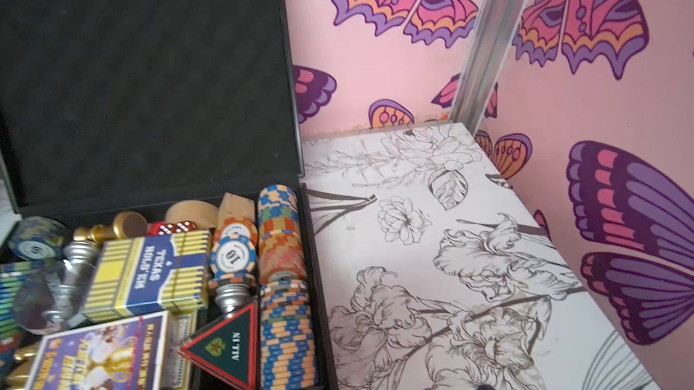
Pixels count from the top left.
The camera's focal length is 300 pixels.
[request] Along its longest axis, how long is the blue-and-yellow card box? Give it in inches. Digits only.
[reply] 3.7
